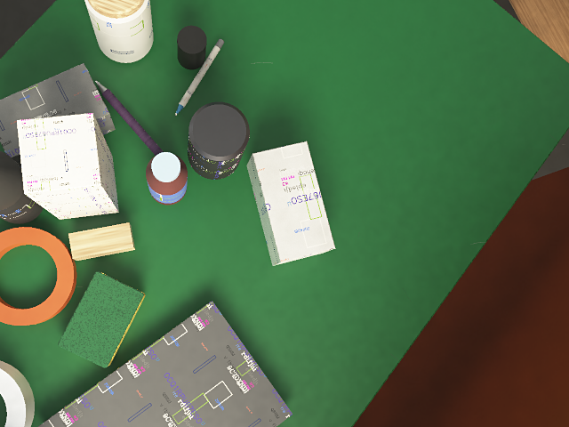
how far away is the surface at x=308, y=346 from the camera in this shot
86.9 centimeters
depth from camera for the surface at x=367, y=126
91.7 centimeters
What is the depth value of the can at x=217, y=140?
76.2 centimeters
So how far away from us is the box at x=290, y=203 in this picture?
81.3 centimeters
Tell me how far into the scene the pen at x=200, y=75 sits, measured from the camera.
88.5 centimeters
